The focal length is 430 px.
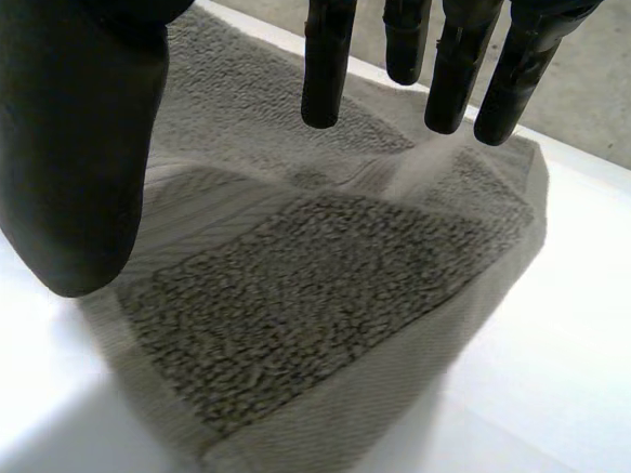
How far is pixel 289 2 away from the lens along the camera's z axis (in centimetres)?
63.8

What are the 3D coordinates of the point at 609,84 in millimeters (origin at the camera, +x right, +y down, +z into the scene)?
(364, -187, 513)

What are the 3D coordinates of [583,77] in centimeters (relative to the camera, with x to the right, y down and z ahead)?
(33.6, -19.9, 52.1)

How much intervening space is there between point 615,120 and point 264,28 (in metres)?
0.50

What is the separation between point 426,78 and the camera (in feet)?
1.95

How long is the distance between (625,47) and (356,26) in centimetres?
33.9

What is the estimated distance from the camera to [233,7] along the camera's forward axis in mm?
676

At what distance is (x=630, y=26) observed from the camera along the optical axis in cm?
48.4

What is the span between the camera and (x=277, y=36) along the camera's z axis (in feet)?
2.05

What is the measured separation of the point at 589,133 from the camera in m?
0.54

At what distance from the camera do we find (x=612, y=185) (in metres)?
0.49

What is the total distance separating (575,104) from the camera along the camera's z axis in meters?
0.54

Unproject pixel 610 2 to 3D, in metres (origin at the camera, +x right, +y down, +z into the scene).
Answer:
(0.343, -0.272, 0.482)

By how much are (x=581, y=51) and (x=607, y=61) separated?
0.105 feet

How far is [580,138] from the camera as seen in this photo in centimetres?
54.8
